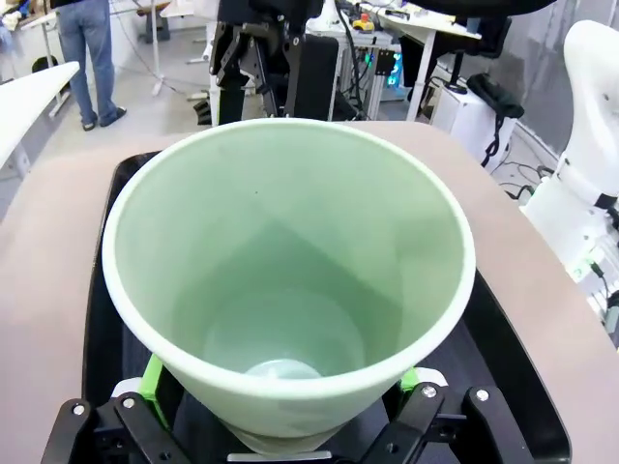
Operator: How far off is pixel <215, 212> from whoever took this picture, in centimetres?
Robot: Pixel <215, 212> sits about 12.4 cm away.
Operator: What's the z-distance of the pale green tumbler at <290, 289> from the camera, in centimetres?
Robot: About 15.4 cm.
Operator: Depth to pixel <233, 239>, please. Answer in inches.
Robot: I'd estimate 5.3 in.
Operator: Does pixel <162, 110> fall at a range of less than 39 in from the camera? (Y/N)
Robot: N
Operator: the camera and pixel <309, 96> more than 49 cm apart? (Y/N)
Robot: N
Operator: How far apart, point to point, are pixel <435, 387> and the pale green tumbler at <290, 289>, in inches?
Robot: That's roughly 3.0 in.
